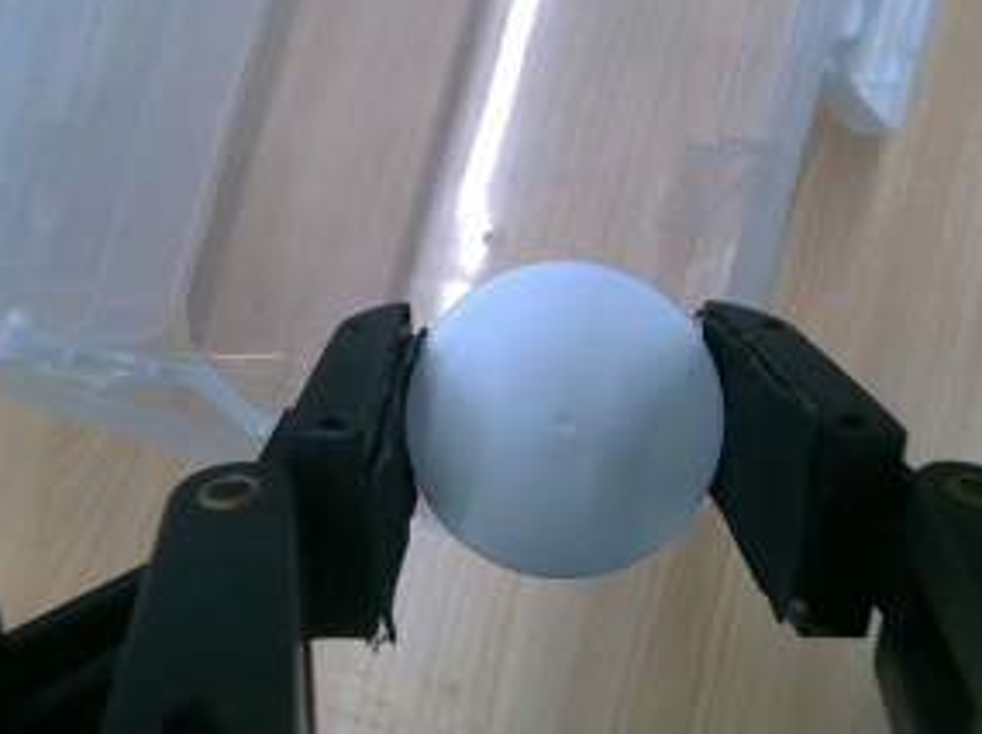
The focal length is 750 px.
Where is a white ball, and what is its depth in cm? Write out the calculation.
Position in the image: (566, 391)
Edge pixels: (565, 263), (565, 573)
Size in pixels = 573 - 263 = 310 px
Real size ≈ 3.8 cm
Depth = focal length × real size / size in pixels = 750 × 3.8 / 310 = 9.2 cm
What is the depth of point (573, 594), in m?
0.255
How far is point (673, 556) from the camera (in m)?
0.252
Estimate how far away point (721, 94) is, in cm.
26.0
